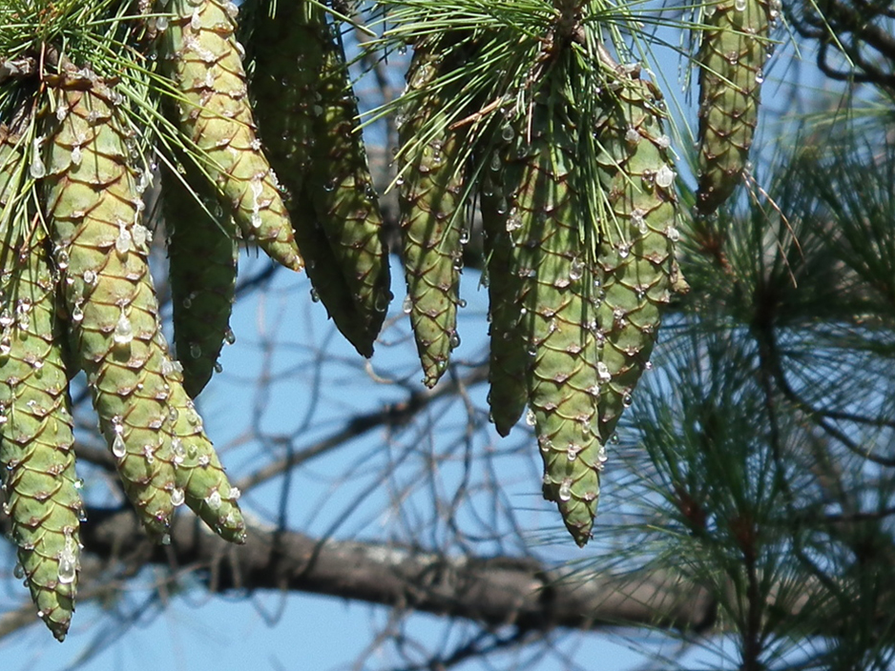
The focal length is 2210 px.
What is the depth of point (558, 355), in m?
0.715
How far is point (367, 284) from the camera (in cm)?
78.7
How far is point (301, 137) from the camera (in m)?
0.784
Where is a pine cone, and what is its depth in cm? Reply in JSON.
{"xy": [26, 388], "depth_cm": 69.4}
